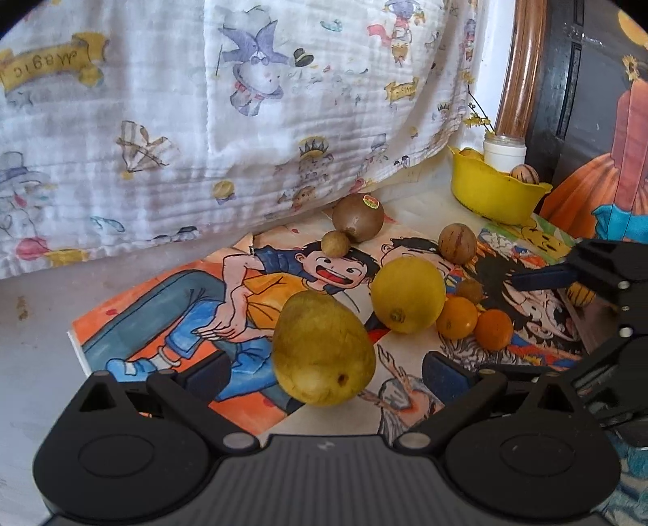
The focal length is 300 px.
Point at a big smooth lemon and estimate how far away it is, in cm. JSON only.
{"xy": [407, 293], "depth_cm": 19.2}
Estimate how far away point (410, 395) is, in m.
0.170
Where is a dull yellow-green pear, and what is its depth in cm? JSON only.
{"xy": [322, 348], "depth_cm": 13.4}
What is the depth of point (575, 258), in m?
0.163
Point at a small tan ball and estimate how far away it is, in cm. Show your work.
Position in the image: (335, 243)
Edge pixels: (327, 232), (343, 256)
Span in pixels = √((343 − 327)² + (256 − 232)²) = 29 px
True span ≈ 2.7 cm
Depth = focal length × true span ÷ span in pixels = 300 × 2.7 ÷ 29 = 27.9 cm
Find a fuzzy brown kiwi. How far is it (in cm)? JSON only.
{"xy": [359, 217], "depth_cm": 29.9}
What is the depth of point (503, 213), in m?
0.441
